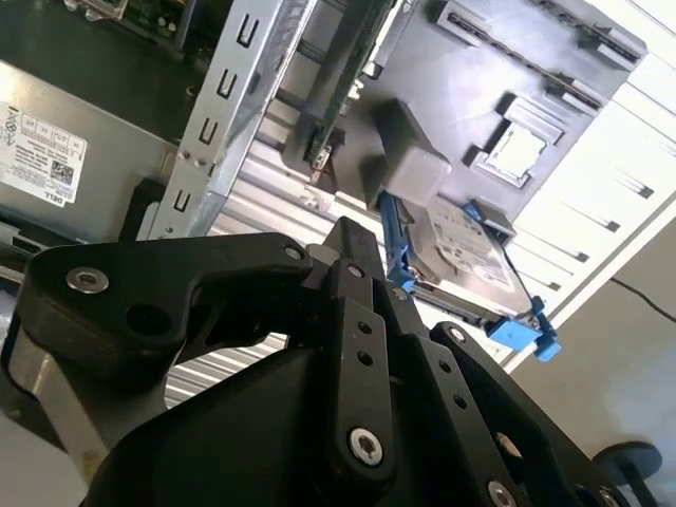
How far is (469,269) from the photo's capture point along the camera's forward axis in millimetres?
274

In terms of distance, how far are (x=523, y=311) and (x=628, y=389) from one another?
1783 mm

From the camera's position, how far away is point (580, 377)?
158.9 cm

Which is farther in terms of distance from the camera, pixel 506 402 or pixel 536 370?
pixel 536 370

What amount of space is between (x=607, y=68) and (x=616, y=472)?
93.25 inches

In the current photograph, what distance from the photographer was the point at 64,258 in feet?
0.24

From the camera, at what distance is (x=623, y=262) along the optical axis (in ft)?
1.34

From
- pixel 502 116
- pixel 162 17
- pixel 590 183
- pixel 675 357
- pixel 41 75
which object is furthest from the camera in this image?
pixel 675 357

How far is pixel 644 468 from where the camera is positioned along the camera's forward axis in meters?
1.98

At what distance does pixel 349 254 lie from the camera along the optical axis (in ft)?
0.45

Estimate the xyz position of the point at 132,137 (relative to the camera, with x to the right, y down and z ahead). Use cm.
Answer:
(-9.7, -5.5, 19.7)

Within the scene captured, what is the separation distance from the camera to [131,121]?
0.638 feet

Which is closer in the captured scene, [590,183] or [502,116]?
[502,116]

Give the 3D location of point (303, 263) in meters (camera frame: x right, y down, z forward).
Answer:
(-0.009, 0.003, 0.112)

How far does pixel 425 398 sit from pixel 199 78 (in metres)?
0.29

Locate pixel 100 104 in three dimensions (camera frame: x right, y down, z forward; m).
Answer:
(-0.110, -0.069, 0.193)

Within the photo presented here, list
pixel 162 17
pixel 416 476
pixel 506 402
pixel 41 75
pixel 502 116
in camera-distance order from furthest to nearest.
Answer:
pixel 502 116
pixel 162 17
pixel 41 75
pixel 506 402
pixel 416 476

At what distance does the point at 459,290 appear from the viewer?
249 millimetres

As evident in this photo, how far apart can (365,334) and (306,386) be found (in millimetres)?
18

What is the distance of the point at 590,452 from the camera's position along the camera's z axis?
1.88m

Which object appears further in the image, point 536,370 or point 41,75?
point 536,370

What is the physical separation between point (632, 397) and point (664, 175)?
1.71 metres

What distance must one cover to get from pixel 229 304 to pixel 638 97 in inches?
14.94
